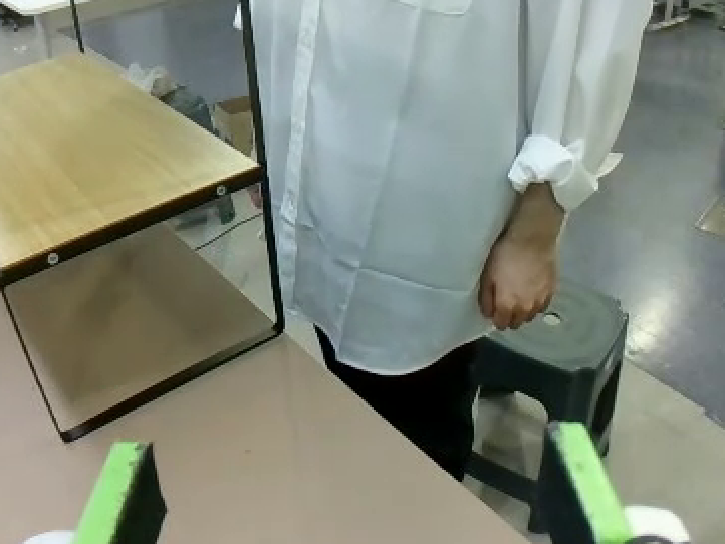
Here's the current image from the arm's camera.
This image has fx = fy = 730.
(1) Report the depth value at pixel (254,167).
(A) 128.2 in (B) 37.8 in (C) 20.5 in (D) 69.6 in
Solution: (C)
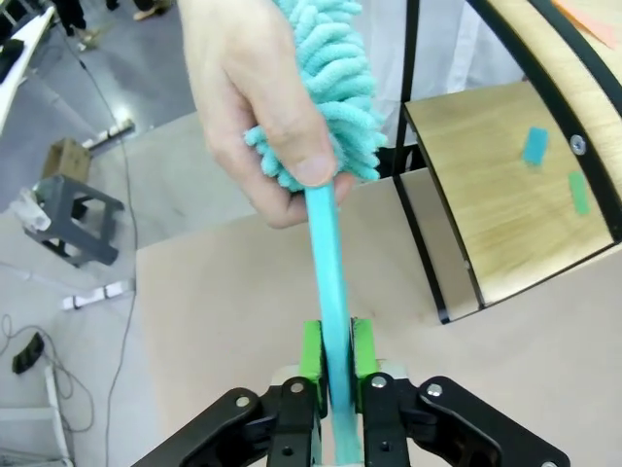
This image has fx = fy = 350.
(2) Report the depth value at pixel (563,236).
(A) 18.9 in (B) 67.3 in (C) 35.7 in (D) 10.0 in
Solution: (D)
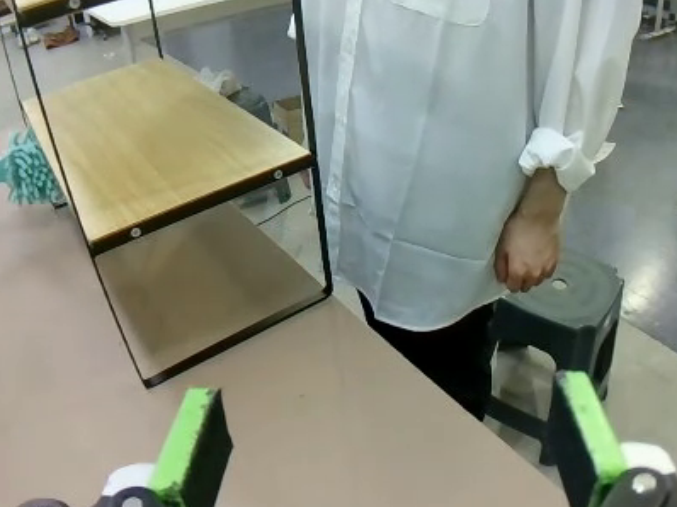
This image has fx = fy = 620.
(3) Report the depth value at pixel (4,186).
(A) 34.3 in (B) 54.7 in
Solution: (A)
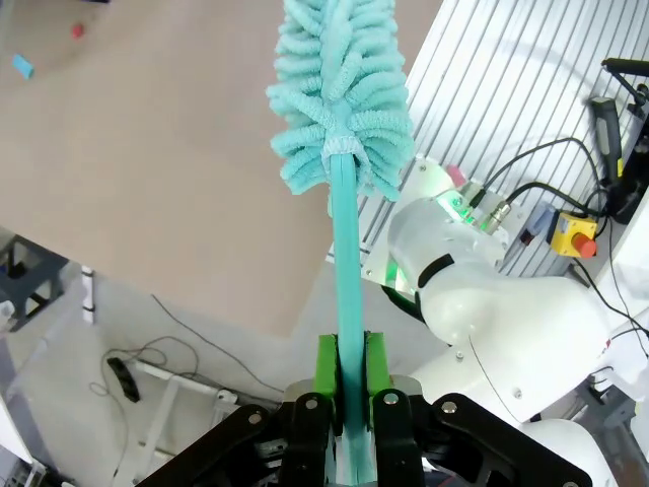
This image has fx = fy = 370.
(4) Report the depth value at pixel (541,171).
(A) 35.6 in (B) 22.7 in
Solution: (B)
